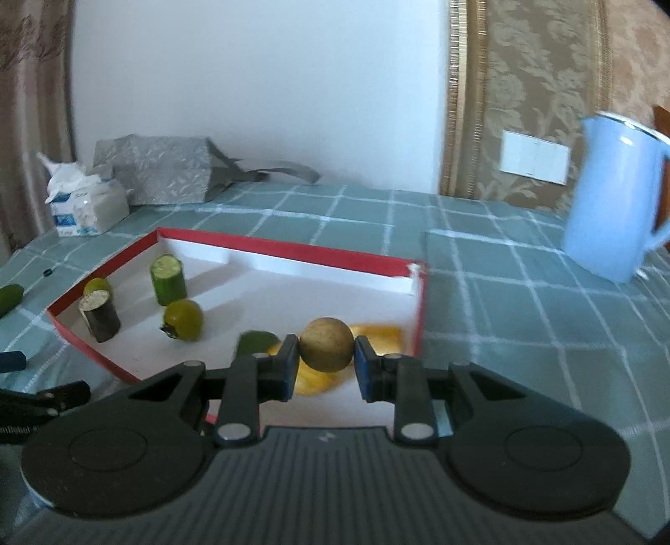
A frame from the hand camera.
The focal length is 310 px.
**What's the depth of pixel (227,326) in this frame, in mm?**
255 mm

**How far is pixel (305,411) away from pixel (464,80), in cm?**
62.5 cm

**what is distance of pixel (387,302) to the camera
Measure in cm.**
28.1 cm

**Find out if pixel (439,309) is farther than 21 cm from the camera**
yes

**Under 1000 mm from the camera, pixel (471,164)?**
yes

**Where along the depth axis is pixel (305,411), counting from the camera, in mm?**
187 mm

